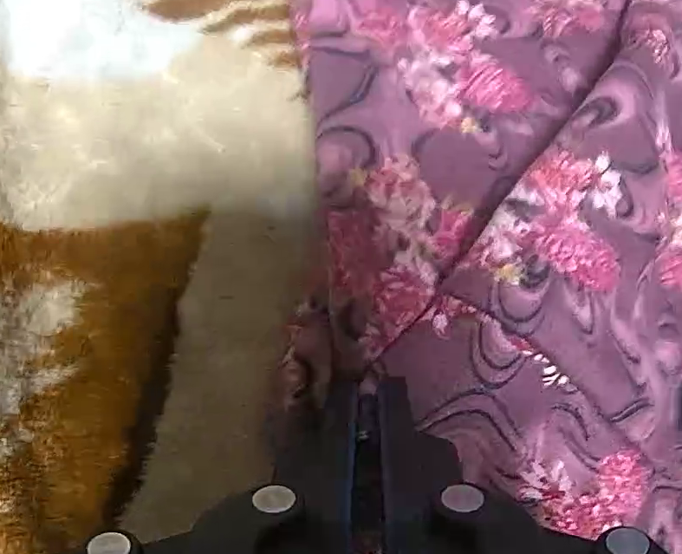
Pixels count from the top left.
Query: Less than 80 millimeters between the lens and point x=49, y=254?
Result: no
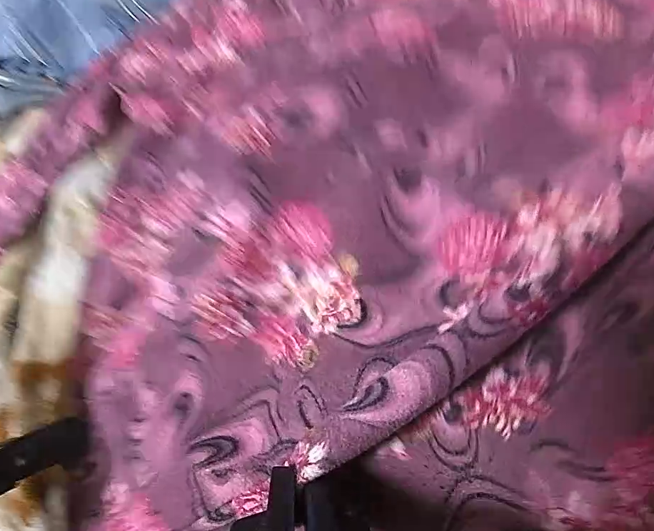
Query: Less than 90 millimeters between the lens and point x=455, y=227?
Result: no
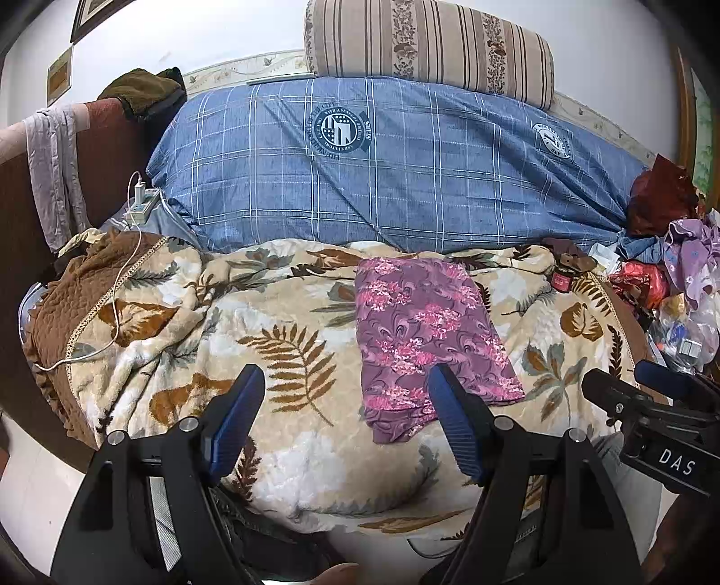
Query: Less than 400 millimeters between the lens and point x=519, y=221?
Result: no
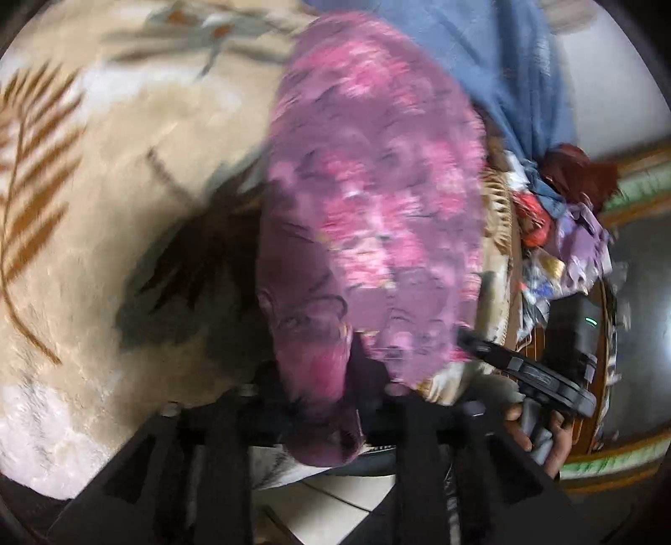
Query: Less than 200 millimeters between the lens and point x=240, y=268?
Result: yes
